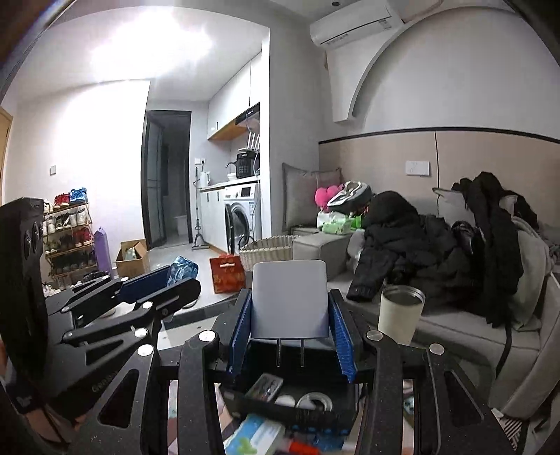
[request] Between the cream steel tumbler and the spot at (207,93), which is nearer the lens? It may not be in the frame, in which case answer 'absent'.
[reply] cream steel tumbler
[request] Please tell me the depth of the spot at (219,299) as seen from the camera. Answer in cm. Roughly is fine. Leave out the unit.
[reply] 150
